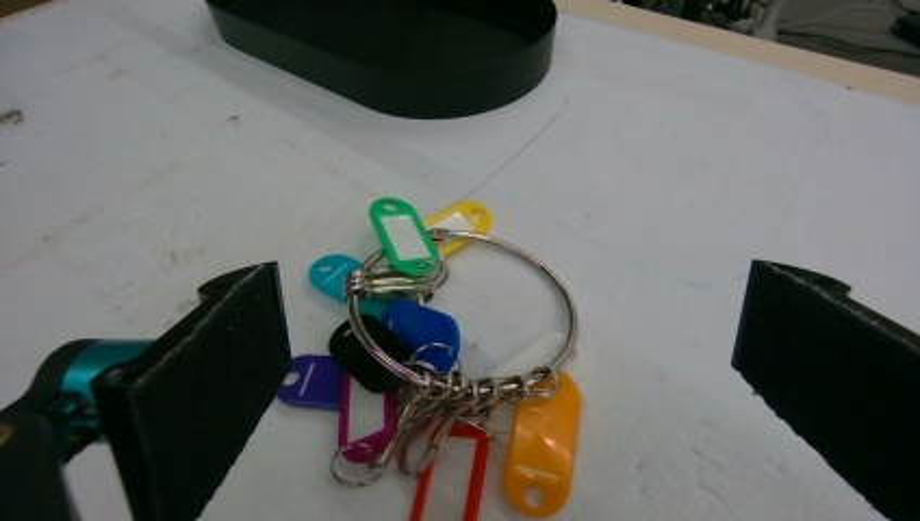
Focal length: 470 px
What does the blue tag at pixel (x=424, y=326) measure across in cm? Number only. 1.7
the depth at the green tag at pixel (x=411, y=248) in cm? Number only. 19.7
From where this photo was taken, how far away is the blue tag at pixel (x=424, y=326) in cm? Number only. 16.9
